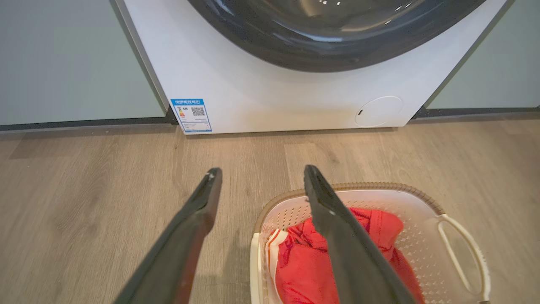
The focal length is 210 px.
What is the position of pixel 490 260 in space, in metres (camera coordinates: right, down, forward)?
(0.472, 0.244, 0.409)

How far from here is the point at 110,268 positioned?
1.235 ft

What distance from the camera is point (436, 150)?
1.883 feet

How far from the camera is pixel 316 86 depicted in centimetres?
42.8

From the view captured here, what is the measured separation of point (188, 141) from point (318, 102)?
1.151 feet

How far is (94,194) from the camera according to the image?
0.467 m

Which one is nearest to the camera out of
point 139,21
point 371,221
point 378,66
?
point 139,21

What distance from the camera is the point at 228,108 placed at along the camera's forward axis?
1.521 ft

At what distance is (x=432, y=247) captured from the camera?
1.019 ft

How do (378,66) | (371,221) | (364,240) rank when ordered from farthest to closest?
(378,66) > (371,221) > (364,240)

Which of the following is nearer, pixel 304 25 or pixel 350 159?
pixel 304 25

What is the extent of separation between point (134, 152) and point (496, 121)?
113.9 cm

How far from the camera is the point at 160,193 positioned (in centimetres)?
47.3

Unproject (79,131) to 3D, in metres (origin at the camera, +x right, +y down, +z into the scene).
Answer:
(-0.541, -0.044, 0.570)

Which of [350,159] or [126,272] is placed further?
[350,159]

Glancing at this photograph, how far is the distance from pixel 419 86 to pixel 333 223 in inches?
20.64

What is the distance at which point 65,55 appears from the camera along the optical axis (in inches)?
13.38

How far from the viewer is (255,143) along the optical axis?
0.557 meters

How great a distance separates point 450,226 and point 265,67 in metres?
0.386

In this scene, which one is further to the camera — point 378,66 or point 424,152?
point 424,152

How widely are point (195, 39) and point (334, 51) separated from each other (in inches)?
8.92

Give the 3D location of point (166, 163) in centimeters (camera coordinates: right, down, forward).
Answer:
(-25.9, 4.4, 51.8)

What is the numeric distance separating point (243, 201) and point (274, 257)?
151 mm
